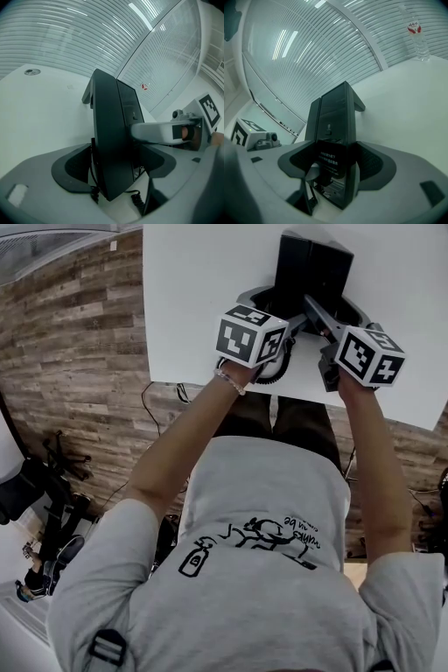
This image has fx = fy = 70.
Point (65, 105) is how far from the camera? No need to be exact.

6 inches

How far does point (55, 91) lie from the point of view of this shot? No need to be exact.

6 inches

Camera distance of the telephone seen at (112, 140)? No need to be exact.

4 inches

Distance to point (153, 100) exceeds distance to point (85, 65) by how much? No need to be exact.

25 inches

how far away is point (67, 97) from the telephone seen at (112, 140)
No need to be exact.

7 inches

